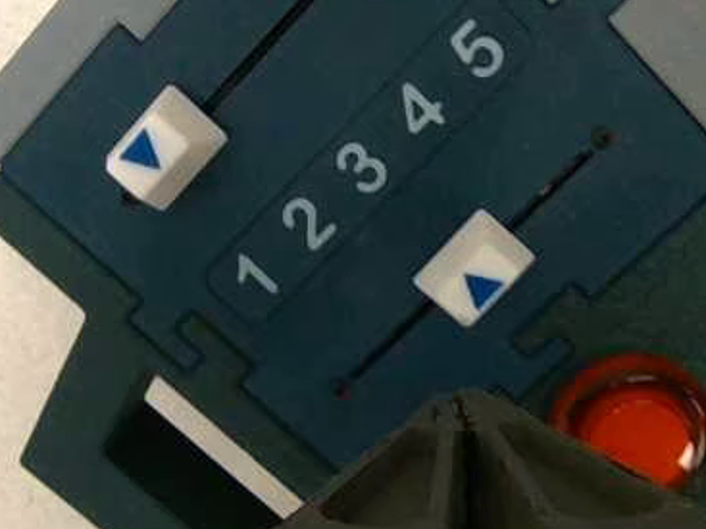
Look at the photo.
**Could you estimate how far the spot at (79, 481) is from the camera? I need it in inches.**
~7.0 inches

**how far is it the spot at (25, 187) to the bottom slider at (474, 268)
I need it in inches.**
~3.4 inches

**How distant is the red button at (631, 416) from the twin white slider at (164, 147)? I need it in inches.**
~3.9 inches

